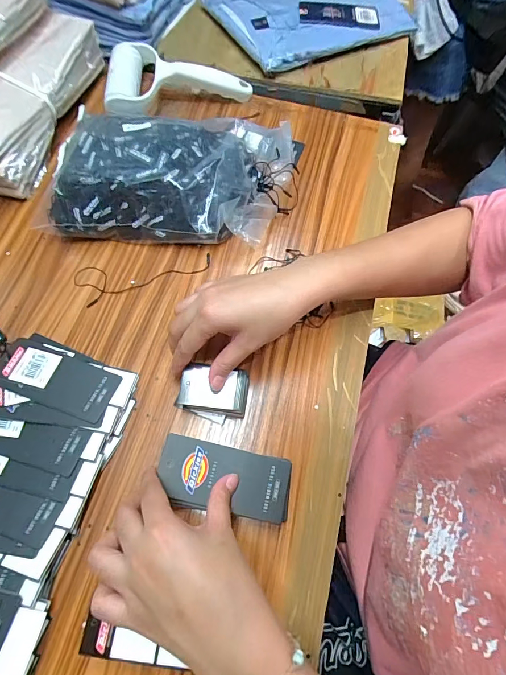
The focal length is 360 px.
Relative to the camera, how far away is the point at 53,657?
0.26 m

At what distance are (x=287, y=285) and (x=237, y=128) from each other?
265 mm

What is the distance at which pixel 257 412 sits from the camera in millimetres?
341

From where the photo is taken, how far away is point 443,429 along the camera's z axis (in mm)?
238

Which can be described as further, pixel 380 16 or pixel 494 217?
pixel 380 16

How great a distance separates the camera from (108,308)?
1.250 feet

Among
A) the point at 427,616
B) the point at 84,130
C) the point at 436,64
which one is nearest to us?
the point at 427,616

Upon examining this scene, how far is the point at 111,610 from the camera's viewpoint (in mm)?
230

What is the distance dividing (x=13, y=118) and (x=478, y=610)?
0.59 meters

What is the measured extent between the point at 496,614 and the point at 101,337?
360mm

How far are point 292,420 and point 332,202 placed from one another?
0.899ft

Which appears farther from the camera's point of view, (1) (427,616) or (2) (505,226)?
(2) (505,226)

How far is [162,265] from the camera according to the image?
0.40 m

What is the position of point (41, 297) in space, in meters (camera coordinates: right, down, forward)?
(-0.222, -0.041, 0.378)

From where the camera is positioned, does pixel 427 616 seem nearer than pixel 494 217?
Yes

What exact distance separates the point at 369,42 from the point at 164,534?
0.69m

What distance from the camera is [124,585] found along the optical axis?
0.23m

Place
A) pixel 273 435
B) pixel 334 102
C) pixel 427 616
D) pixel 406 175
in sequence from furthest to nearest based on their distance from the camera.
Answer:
pixel 406 175
pixel 334 102
pixel 273 435
pixel 427 616

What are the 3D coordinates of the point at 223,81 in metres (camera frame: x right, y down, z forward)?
(-0.039, -0.341, 0.480)

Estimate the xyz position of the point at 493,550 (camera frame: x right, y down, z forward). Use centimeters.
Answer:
(12.9, 11.5, 19.4)

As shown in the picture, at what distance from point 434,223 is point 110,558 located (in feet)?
1.27

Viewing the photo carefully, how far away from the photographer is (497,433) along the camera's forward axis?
0.703 ft

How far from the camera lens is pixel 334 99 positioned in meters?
0.51
